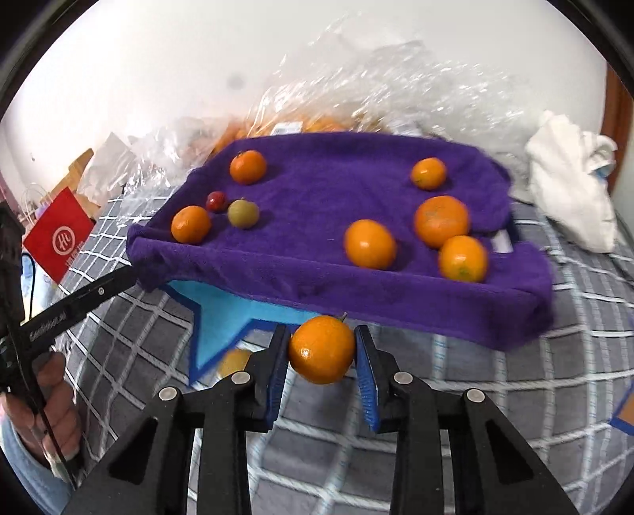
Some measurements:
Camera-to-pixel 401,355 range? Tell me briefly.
It's 131 mm away.
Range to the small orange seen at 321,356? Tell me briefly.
About 98 mm.
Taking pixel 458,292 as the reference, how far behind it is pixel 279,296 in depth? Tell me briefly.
Around 41 mm, I think.
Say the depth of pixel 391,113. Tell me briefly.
272 mm, roughly.
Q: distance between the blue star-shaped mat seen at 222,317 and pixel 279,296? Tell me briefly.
My estimate is 49 mm.
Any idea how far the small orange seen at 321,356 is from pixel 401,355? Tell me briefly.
59 mm
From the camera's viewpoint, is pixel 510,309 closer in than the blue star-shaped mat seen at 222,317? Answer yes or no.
yes
